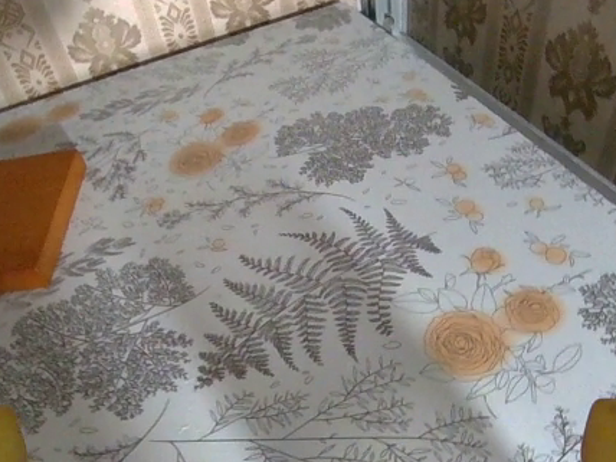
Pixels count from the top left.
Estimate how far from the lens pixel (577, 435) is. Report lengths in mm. I'd estimate 249mm.
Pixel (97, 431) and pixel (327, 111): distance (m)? Somewhere around 0.284m.
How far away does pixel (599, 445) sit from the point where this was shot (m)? Its depth is about 0.091m.
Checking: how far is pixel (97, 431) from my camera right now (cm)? 27.7cm or so.
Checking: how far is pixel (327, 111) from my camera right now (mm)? Somewhere near 446mm.
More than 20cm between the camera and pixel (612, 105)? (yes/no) yes
